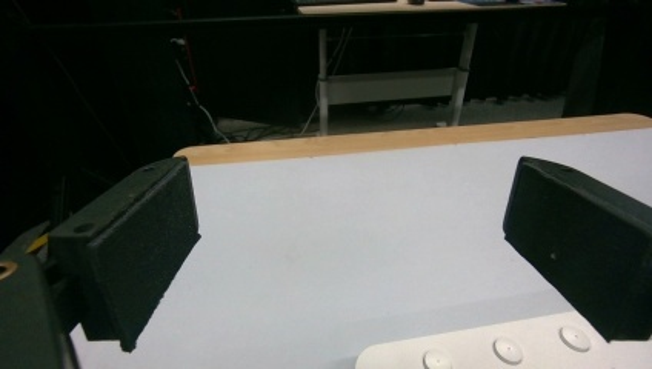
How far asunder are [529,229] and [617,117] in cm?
68.7

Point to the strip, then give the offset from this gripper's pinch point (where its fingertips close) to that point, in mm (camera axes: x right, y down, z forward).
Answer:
(508,349), offset (95, 93, 79)

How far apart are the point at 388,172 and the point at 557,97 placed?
9.447 feet

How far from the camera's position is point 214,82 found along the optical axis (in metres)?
2.089

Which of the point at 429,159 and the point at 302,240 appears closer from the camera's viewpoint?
the point at 302,240

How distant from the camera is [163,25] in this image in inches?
39.60

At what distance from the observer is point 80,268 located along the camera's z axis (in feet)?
0.198

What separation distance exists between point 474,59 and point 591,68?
119.4 cm

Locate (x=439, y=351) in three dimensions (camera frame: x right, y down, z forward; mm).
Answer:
(65, 96, 191)

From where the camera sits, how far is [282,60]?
1999 millimetres

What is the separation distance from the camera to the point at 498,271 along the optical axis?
278 mm

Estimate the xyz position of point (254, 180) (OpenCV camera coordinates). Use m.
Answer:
(-0.087, -0.005, 0.405)

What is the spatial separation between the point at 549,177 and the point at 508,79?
2.872 metres

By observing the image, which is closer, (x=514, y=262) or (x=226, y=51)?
(x=514, y=262)

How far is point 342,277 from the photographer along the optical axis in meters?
0.276

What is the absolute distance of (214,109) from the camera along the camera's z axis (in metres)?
2.189

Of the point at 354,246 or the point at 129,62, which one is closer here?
the point at 354,246

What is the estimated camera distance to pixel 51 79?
3.423ft
